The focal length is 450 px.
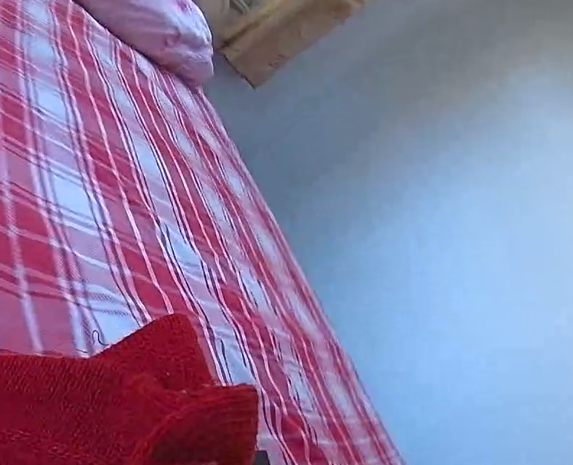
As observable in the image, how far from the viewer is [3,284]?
24.9 cm

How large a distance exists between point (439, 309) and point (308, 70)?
118.0cm

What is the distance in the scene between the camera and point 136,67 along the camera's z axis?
2.883 ft

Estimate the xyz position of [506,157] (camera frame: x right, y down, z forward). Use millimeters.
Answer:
(911, -359, 1678)

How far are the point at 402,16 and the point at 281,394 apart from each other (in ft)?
6.471

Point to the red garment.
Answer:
(7, 436)

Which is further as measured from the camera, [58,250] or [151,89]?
[151,89]

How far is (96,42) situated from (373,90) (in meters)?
1.472

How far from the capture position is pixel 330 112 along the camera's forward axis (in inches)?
80.43

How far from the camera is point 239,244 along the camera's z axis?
72.5 centimetres

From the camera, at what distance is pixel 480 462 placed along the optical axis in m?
1.350

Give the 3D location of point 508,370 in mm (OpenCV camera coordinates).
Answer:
(828, 441, 1429)

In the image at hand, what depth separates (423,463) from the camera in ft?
4.651

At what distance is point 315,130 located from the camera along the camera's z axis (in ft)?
6.745

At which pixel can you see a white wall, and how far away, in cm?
[534, 249], 153.0 cm

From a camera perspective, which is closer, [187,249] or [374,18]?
[187,249]

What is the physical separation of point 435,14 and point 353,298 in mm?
1509

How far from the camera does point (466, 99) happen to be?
1.823 m

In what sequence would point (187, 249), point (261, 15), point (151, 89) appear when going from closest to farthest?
point (187, 249) → point (151, 89) → point (261, 15)
